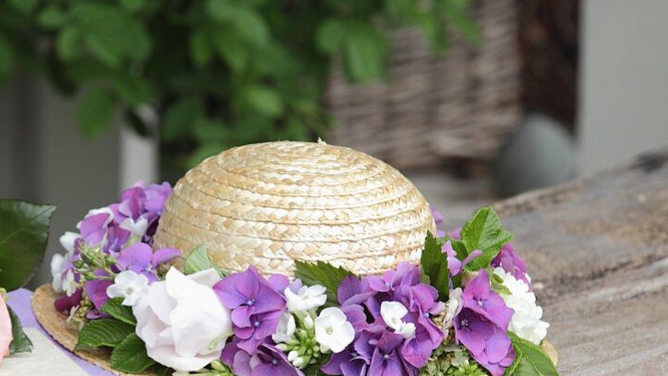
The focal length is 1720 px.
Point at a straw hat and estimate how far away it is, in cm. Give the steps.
Location: (280, 234)
Edges: (37, 291), (433, 230)
Apparent span = √((433 − 37)² + (291 − 230)²) = 401 px
True span ≈ 25.8 cm
Distance from the camera = focal length × true span / apparent span = 1720 × 25.8 / 401 = 110.7 cm
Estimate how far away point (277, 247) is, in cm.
109.3
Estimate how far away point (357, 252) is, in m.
1.095
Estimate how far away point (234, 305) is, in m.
1.058
